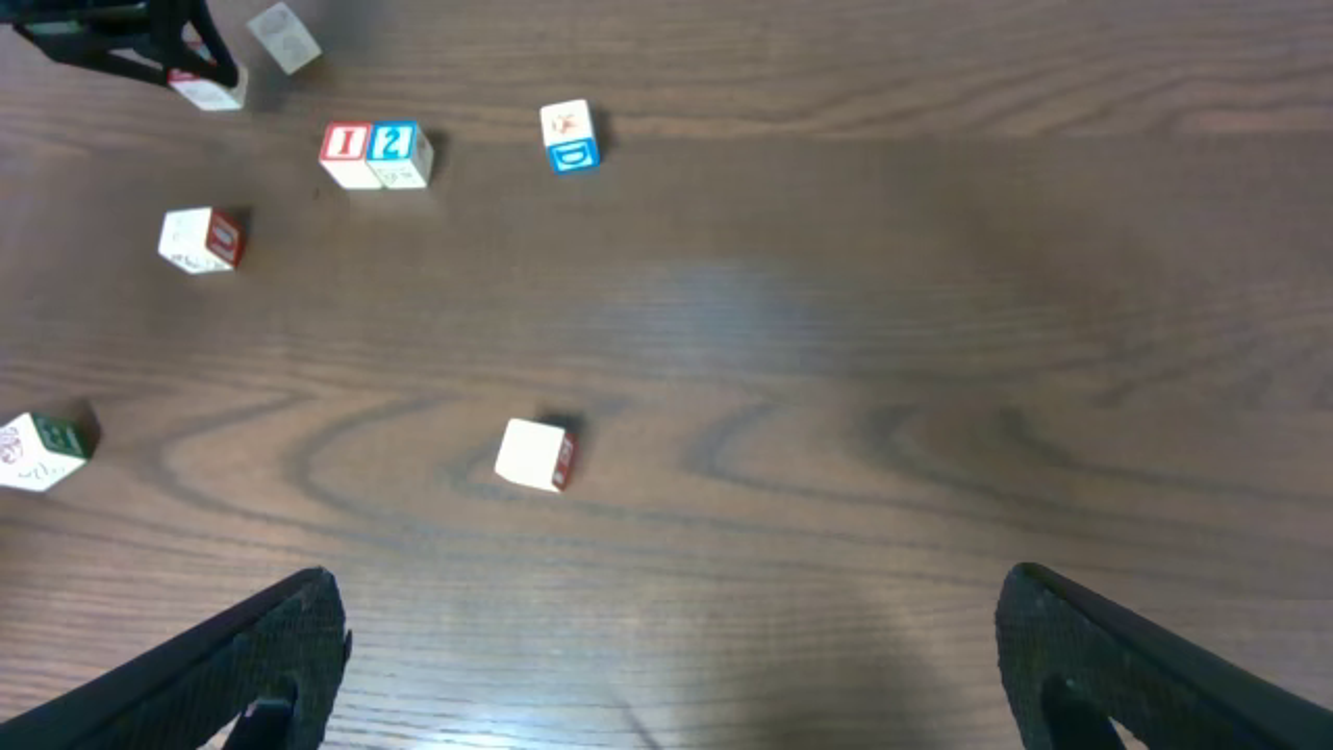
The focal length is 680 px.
[request] Would the cube at (x=534, y=461) go between two walls 6 cm apart?
(A) Yes (B) No
[reply] A
[request] distance camera the cube at (x=534, y=461)
(A) 22.8 cm (B) 9.5 cm (C) 14.7 cm (D) 35.2 cm
[reply] D
